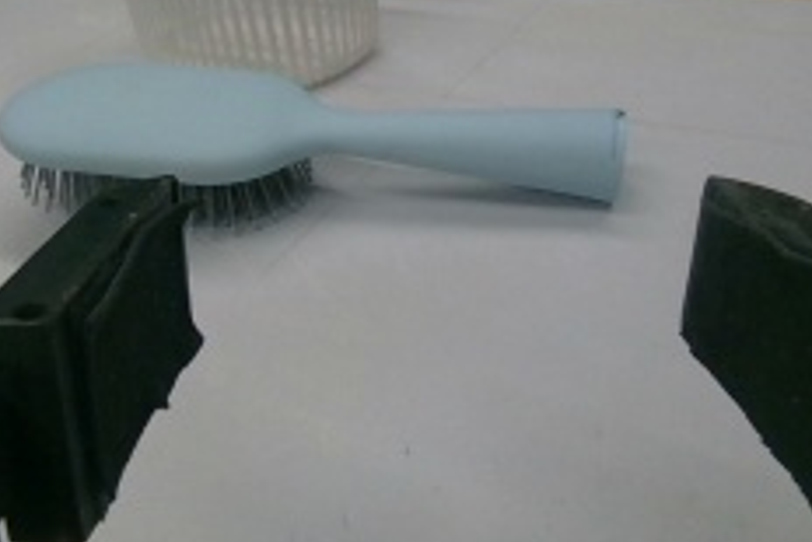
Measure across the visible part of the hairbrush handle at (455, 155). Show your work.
Physical size ≈ 8.7 cm
Edges: (355, 155), (624, 155)
Size in the image = 624 − 355 = 269 px
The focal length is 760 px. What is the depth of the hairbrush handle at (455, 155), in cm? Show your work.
Depth = focal length × physical size / size in the image = 760 × 8.7 / 269 = 24.6 cm
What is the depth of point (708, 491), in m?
0.164
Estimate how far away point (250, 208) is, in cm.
27.3
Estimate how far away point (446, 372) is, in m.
0.200
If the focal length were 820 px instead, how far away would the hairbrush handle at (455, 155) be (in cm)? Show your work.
Depth = focal length × physical size / size in the image = 820 × 8.7 / 269 = 26.5 cm
